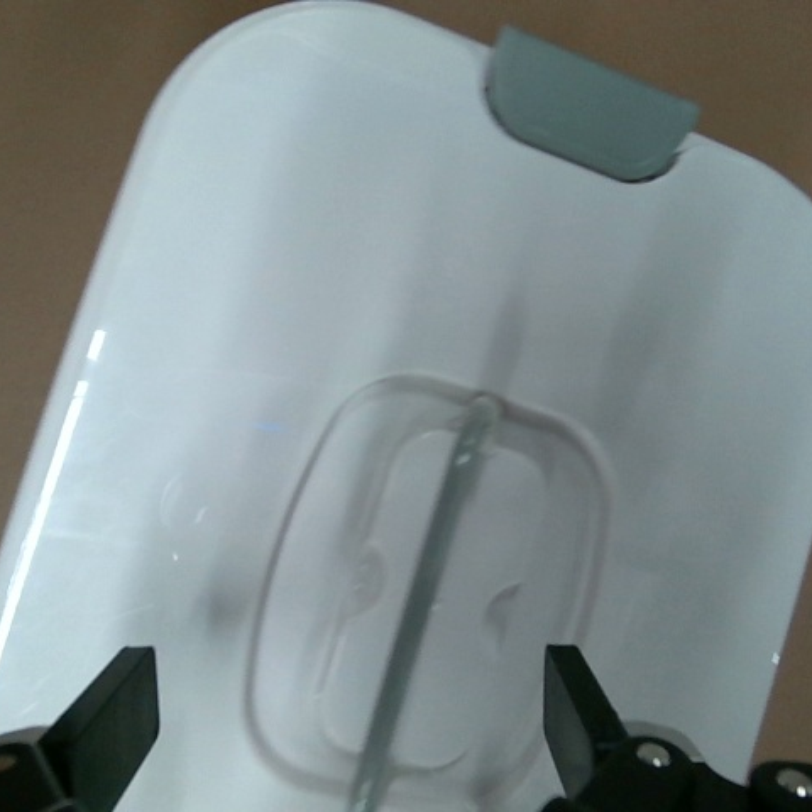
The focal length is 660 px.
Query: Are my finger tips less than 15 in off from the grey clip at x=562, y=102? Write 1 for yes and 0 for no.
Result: 1
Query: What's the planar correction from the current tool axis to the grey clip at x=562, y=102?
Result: 2.7 in right, 6.4 in up
